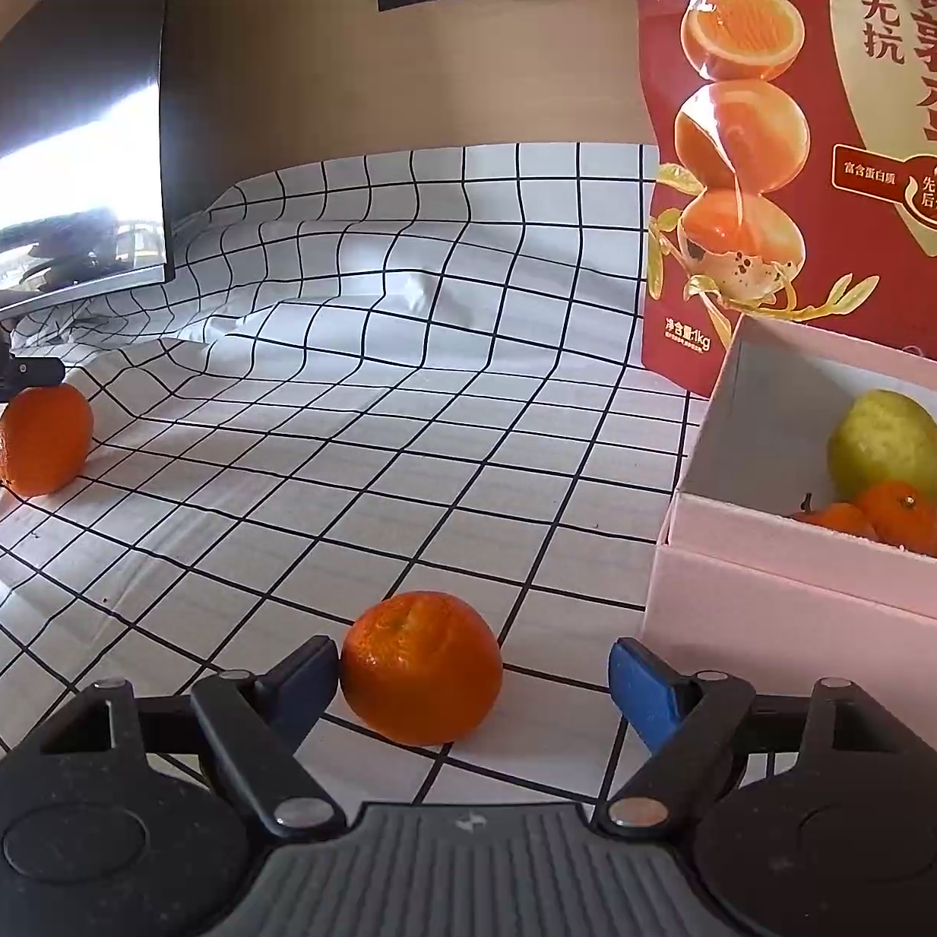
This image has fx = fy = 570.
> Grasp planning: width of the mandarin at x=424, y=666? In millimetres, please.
38 mm
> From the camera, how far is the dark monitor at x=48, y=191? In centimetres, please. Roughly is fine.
40 cm
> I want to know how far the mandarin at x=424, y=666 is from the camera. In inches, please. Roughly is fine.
5 in
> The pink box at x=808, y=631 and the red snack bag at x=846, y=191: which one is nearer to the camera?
The pink box
